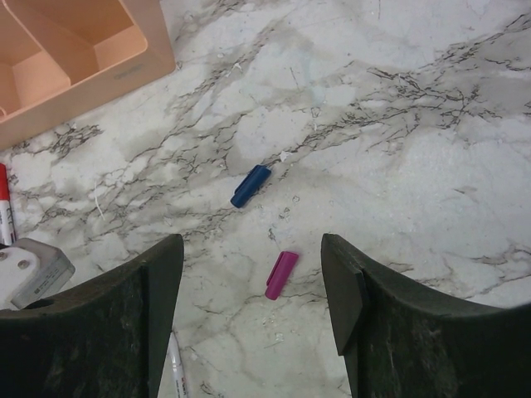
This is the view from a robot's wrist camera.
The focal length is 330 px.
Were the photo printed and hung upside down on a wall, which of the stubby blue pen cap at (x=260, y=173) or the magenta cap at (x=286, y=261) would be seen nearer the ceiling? the magenta cap
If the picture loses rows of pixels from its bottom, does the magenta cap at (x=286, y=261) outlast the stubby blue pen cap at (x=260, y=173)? no
